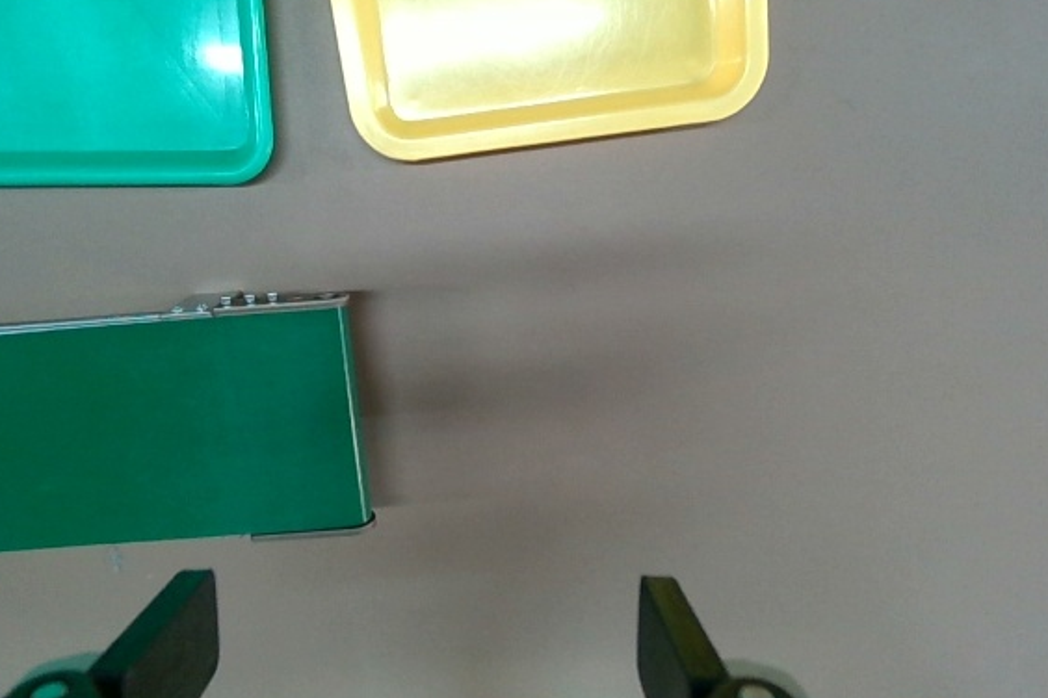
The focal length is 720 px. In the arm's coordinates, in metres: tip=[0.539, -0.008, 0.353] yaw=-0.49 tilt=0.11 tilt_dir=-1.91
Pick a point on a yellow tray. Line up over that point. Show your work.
Yellow tray: pixel (550, 15)
Spot straight below the gripper: (453, 302)
Error right in the picture ≈ 0.068 m
Error up in the picture ≈ 0.189 m
Picture right, in the arm's axes = (cos(yaw), sin(yaw)) = (cos(-0.49), sin(-0.49)) = (0.882, -0.471)
Picture up, in the arm's axes = (-sin(yaw), cos(yaw)) = (0.471, 0.882)
Move = error right * picture right + error up * picture up = 0.068 * (0.882, -0.471) + 0.189 * (0.471, 0.882) = (0.149, 0.135) m
New position = tip + move = (0.539, -0.008) + (0.149, 0.135) = (0.688, 0.127) m
Distance to move = sqrt(0.149^2 + 0.135^2) = 0.201 m
Lined up to begin with (within 0.02 m)? 0.201 >= 0.02, so no
